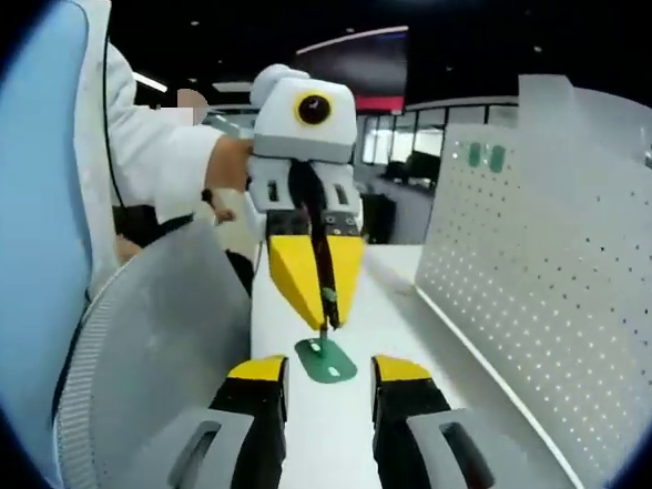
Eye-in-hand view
[request] Give me the depth of the surface at (370, 204). (Unit: millimeters)
[reply] 2850mm
[request] Give me the depth of the surface at (325, 110). (Unit: millimeters)
[reply] 142mm
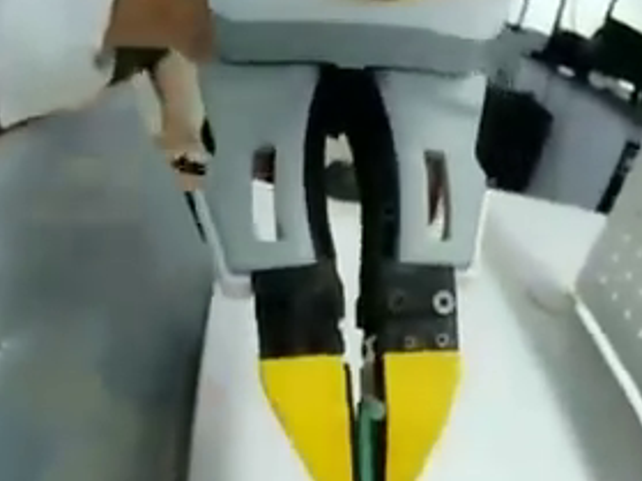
[request] Give me the depth of the surface at (620, 84). (Unit: millimeters)
[reply] 2314mm
[request] Give me the depth of the surface at (424, 24). (Unit: millimeters)
[reply] 111mm
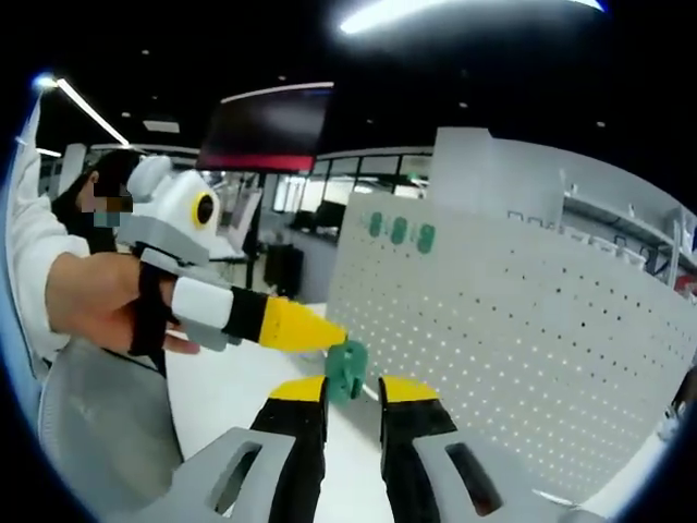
[request] Give me the depth of the plate at (512, 327). (Unit: millimeters)
[reply] 235mm
[request] Give me the depth of the surface at (516, 410). (Unit: millimeters)
[reply] 213mm
